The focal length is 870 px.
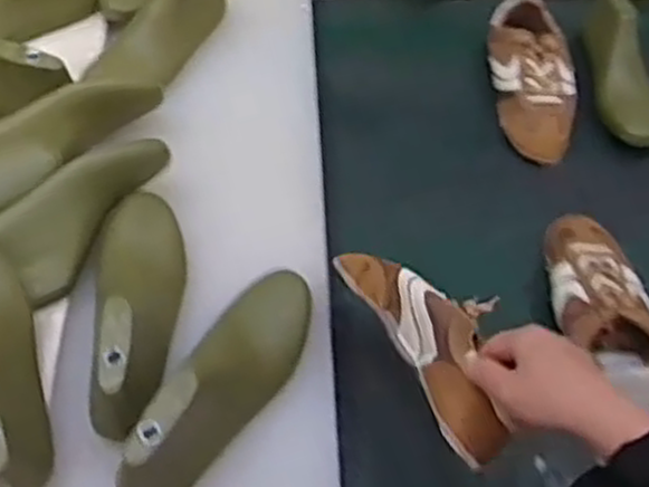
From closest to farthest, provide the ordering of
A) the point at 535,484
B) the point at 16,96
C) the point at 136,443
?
the point at 136,443 < the point at 535,484 < the point at 16,96

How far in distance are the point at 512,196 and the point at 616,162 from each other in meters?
0.130

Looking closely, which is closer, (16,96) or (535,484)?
(535,484)

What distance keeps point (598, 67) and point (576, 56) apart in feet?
0.165

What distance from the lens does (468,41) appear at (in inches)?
41.97

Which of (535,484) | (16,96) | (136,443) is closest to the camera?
(136,443)

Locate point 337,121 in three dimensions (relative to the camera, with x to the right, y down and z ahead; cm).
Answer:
(1.5, -14.4, 100.2)

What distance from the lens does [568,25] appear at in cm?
111.7

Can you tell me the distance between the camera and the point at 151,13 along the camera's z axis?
93.3cm

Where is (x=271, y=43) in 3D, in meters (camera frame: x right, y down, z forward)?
(-0.062, -0.235, 0.995)

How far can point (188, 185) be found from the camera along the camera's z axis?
901 mm

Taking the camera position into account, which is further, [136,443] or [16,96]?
[16,96]

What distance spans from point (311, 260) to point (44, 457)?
28.8cm

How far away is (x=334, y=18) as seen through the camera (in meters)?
1.107

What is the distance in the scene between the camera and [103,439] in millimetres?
702

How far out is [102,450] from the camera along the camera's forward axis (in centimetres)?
70.0

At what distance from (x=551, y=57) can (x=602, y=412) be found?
22.81 inches

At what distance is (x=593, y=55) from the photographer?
105.6 cm

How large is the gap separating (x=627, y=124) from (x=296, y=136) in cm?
38.7

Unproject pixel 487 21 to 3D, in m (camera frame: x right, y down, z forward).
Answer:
(0.202, -0.279, 1.072)

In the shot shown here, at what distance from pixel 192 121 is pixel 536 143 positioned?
0.383m

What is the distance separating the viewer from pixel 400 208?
98.0 cm
